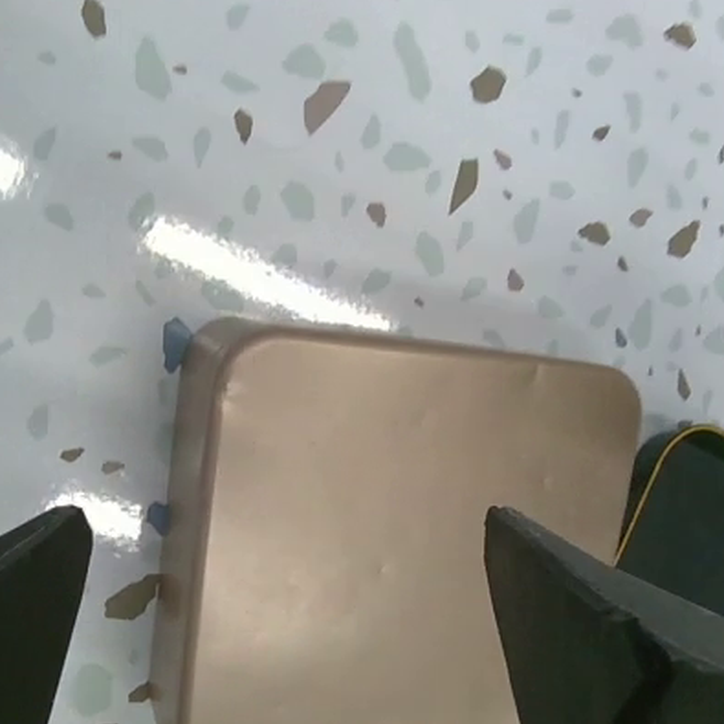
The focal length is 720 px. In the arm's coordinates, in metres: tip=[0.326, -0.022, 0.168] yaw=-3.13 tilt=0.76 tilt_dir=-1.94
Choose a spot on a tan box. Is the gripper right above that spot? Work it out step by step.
Tan box: at (330, 671)
Spot straight below the gripper: (197, 435)
Error right in the image ≈ 0.047 m
Error up in the image ≈ -0.091 m
Image right, in the arm's axes = (cos(yaw), sin(yaw)) = (cos(-3.13), sin(-3.13)) = (-1.000, -0.012)
Image up, in the arm's axes = (-sin(yaw), cos(yaw)) = (0.012, -1.000)
Move = error right × image right + error up × image up = 0.047 × (-1.000, -0.012) + (-0.091) × (0.012, -1.000) = (-0.048, 0.090) m
Goal = tip + move = (0.326, -0.022) + (-0.048, 0.090) = (0.278, 0.068) m
Distance to move = √((-0.048)² + 0.090²) = 0.102 m
Lined up (within 0.02 m)? 0.102 ≥ 0.02, so no
